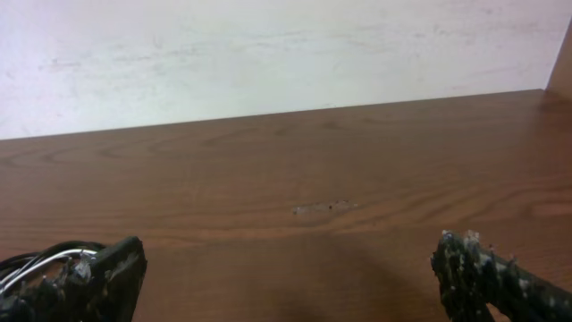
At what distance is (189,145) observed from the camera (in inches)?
20.73

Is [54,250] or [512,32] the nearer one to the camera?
[54,250]

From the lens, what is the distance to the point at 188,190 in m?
0.410

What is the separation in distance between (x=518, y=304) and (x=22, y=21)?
73.5 centimetres

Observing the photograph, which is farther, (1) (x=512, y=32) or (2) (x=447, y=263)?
(1) (x=512, y=32)

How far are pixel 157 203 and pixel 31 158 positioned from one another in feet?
1.136

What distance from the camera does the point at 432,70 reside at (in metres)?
0.577

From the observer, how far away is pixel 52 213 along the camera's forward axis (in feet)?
1.301

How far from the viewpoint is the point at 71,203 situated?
0.413m

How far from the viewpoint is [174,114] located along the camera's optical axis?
2.001ft

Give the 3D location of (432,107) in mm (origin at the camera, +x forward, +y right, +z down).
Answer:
(562, 290, -101)

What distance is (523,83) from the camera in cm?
59.4

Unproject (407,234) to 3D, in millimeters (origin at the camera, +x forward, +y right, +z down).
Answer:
(306, 132, 79)

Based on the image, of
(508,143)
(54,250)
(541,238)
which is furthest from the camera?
(508,143)

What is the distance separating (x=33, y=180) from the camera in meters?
0.479

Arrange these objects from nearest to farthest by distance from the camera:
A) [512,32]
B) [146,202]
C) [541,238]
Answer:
[541,238]
[146,202]
[512,32]

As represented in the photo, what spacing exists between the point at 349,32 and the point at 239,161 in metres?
0.315

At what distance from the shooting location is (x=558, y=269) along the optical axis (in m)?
0.256

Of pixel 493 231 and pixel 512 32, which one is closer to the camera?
pixel 493 231

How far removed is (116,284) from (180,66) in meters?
0.547

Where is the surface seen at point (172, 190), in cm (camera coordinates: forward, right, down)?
(41.4, -15.9, 4.5)

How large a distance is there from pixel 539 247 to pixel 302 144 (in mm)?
321

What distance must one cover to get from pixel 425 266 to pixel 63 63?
26.82 inches
